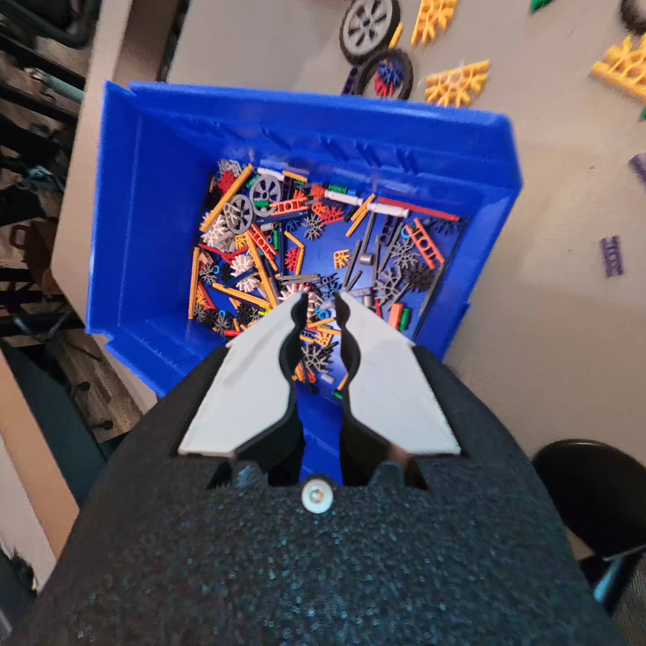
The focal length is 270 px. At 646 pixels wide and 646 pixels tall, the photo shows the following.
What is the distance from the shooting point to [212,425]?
0.224 feet

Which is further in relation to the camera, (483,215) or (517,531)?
(483,215)

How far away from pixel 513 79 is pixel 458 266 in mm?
131

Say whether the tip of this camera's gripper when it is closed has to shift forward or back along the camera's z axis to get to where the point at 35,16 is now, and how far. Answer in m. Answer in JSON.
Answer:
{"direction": "forward", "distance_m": 0.646}

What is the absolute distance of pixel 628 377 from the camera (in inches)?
6.34

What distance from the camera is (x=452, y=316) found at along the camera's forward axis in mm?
156

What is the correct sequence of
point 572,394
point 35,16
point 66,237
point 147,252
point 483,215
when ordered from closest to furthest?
point 483,215
point 572,394
point 147,252
point 66,237
point 35,16

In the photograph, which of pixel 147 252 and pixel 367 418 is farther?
pixel 147 252

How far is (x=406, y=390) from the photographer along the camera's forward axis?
0.078 m

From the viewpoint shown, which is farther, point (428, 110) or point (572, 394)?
point (572, 394)

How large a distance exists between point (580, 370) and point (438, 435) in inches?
6.71

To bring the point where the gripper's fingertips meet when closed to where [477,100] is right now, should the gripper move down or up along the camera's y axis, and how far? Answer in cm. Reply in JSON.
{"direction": "up", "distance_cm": 13.3}

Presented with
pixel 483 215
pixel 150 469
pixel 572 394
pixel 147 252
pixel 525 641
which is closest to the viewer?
pixel 525 641

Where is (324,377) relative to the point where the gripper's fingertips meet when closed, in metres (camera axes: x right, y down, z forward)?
(0.001, 0.066, 0.101)

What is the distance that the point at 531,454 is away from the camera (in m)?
0.189

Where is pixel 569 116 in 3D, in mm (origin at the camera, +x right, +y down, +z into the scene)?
(146, -123, 161)

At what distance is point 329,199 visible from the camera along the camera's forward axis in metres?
0.229

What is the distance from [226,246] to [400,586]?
0.299 meters

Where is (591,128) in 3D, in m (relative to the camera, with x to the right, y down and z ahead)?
(0.155, -0.113, 0.157)

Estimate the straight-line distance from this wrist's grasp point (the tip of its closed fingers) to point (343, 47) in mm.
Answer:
210

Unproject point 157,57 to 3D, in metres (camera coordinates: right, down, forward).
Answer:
(-0.196, -0.316, 0.322)

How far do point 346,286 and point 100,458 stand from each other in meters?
0.429

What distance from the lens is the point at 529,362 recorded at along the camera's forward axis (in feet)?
0.601

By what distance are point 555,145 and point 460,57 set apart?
0.289ft

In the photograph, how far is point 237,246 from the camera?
0.287 meters

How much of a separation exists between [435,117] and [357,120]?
3.9 centimetres

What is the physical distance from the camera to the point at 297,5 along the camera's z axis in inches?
9.16
